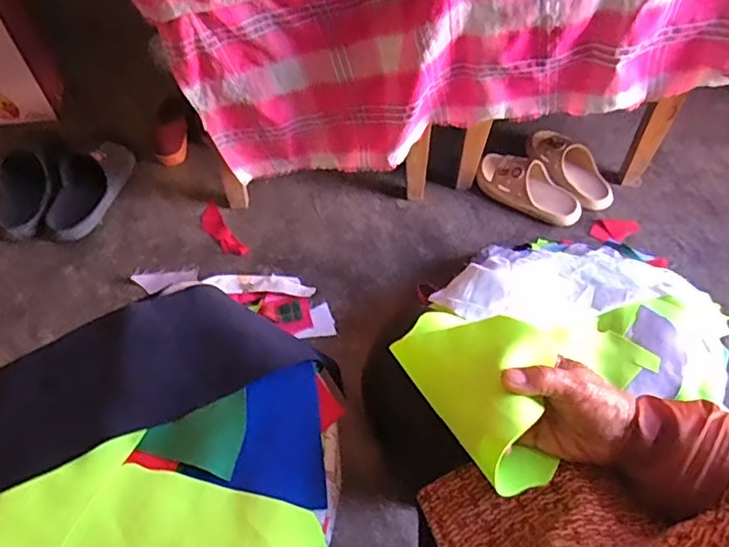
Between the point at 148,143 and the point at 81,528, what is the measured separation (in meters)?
0.912

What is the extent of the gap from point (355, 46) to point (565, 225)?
0.526 meters

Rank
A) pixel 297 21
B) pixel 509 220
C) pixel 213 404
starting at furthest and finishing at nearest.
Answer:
pixel 509 220, pixel 297 21, pixel 213 404

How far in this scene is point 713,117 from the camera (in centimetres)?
117.9

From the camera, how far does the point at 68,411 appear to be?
0.467 metres

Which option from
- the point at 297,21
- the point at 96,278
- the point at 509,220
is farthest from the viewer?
the point at 509,220

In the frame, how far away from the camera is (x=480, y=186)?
3.800ft

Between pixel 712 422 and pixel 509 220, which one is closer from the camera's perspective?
pixel 712 422

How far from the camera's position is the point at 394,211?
44.00 inches

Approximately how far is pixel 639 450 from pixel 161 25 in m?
0.789

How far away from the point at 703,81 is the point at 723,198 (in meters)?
0.437

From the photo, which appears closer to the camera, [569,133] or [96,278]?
[96,278]

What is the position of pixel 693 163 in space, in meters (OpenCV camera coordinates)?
(0.677, -0.225, 1.146)

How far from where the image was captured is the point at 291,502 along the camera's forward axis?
0.419 meters

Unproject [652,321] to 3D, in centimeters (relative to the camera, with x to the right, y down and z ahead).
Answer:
(43.1, 7.1, 83.1)

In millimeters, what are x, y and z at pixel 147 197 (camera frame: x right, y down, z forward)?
(-423, -147, 1144)

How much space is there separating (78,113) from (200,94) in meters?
0.498

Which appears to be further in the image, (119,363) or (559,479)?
(119,363)

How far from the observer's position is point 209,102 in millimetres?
912

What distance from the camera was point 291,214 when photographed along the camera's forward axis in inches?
44.15

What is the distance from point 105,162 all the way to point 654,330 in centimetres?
100.9

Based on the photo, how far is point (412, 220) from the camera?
110.5 cm

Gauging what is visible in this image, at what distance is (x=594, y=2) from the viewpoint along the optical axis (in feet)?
2.297
